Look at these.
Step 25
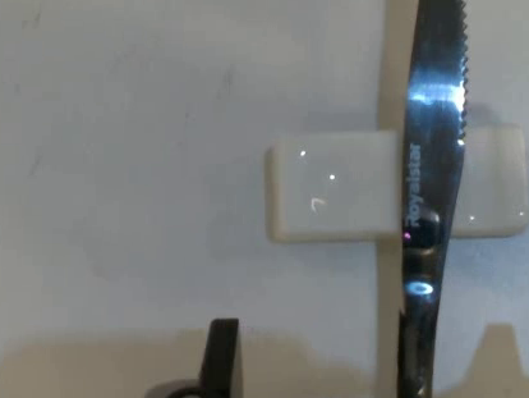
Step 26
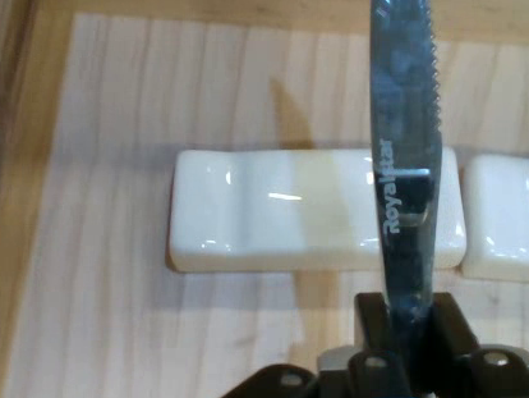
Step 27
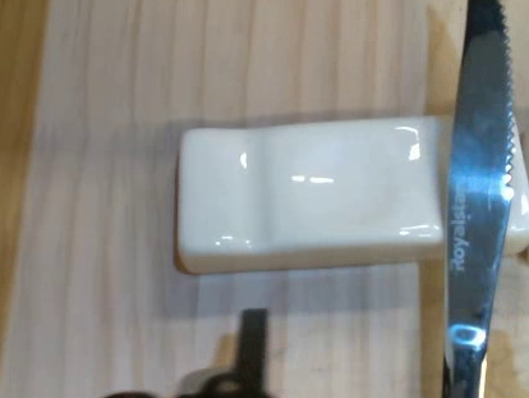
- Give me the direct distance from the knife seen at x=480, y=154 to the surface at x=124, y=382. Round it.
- They're about 13 centimeters apart.
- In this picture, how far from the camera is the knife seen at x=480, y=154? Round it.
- About 23 centimeters.
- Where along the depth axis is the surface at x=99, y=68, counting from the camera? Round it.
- 27 centimeters.
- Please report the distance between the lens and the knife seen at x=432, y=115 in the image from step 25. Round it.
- Somewhere near 22 centimeters.
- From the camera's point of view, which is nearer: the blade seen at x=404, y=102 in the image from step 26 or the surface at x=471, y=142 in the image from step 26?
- Going with the blade seen at x=404, y=102 in the image from step 26.
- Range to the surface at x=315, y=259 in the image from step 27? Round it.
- It's about 24 centimeters away.
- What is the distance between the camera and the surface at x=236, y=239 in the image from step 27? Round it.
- The camera is 23 centimeters from the surface at x=236, y=239 in the image from step 27.
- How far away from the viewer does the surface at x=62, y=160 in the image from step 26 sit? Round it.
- Its depth is about 31 centimeters.
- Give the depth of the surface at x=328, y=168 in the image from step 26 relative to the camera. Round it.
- About 28 centimeters.
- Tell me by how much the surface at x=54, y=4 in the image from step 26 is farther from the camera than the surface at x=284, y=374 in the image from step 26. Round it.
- The gap is 19 centimeters.
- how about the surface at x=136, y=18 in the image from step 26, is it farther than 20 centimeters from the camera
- yep
